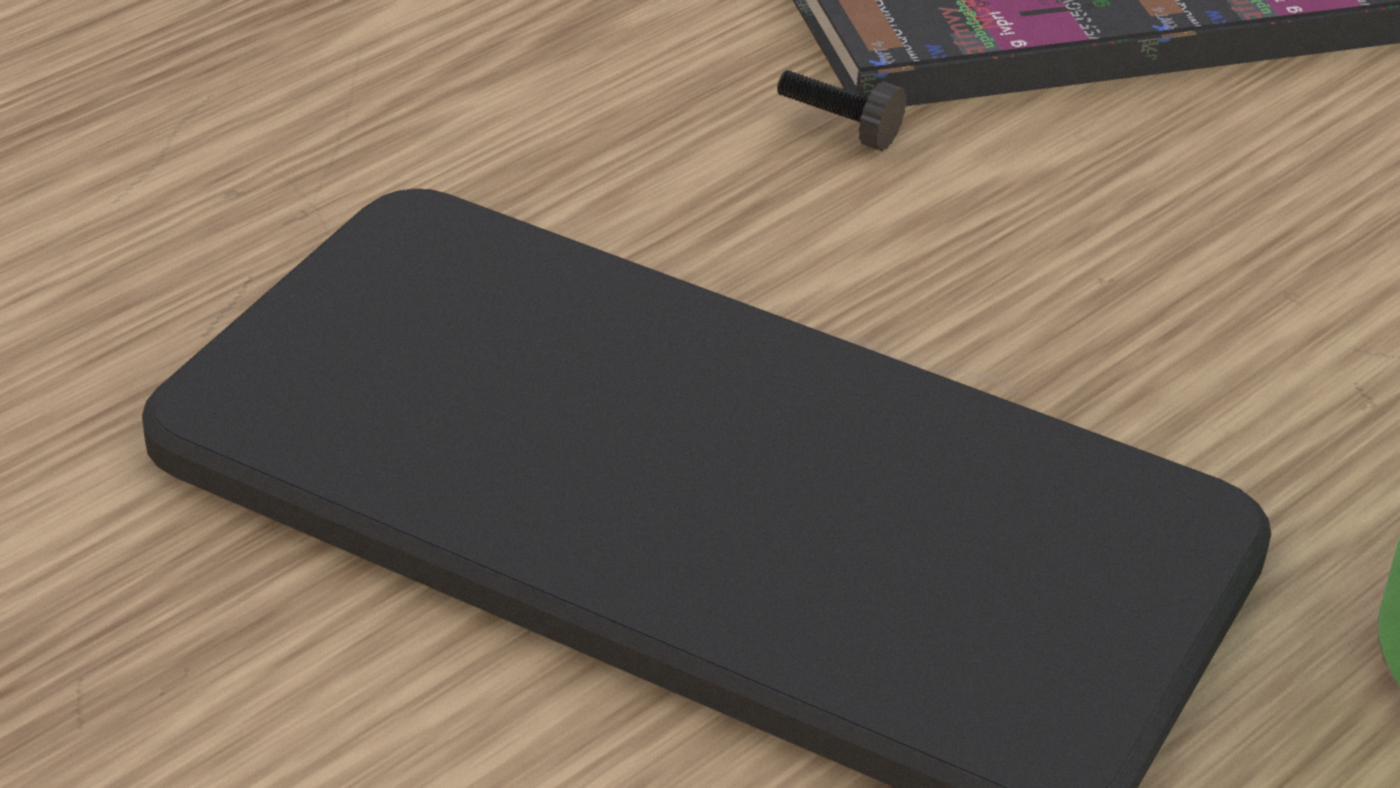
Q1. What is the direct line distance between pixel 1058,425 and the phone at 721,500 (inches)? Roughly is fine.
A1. Around 2 in

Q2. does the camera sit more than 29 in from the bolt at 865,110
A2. No

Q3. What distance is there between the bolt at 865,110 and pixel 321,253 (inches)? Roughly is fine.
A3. Around 4 in

